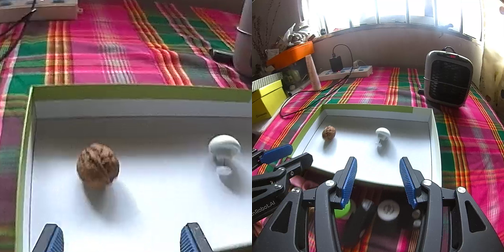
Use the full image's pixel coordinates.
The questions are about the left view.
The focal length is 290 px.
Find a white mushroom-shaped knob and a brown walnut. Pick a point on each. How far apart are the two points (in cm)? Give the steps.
White mushroom-shaped knob: at (224, 148), depth ≈ 21.4 cm
Brown walnut: at (98, 165), depth ≈ 18.4 cm
Gap in the image plane ≈ 9.5 cm
Depth gap = 21.4 - 18.4 = 3.0 cm
Total distance = sqrt(gap in the image plane^2 + depth gap^2) = sqrt(9.5^2 + 3.0^2) = 10.0 cm
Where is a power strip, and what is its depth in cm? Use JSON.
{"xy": [14, 9], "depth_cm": 36.7}
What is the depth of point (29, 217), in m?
0.174
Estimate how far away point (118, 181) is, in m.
0.204
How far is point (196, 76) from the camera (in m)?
0.320
